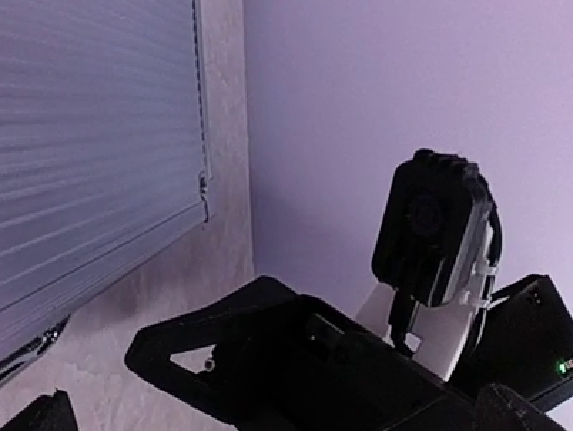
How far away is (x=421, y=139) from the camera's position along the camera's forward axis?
63.8cm

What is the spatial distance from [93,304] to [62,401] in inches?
5.35

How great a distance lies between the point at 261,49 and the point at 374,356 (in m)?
0.55

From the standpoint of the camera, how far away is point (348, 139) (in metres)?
0.65

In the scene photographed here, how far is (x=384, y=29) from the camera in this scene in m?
0.64

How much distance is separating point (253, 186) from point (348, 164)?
0.13m

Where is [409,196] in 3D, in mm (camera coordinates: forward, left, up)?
(183, -46, 7)

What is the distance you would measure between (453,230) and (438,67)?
20.59 inches

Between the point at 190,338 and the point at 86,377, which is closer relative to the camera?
the point at 190,338

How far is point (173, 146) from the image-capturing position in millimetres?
170

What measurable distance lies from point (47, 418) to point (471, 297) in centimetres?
16.2

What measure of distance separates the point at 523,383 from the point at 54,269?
222 mm

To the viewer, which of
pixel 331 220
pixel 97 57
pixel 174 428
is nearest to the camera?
pixel 97 57

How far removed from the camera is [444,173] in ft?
0.57

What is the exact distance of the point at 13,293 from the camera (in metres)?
0.08

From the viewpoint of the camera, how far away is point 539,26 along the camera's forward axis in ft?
2.01

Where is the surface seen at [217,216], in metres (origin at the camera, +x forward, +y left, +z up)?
(0.446, 0.061, -0.001)

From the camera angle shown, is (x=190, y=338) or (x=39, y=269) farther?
(x=190, y=338)

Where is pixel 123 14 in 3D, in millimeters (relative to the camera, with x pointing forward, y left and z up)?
(130, 46, 57)

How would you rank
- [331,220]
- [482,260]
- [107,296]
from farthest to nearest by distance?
[331,220] > [107,296] > [482,260]

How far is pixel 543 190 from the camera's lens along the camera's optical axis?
619mm

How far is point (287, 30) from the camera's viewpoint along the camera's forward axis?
0.66m

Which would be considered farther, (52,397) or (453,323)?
(453,323)
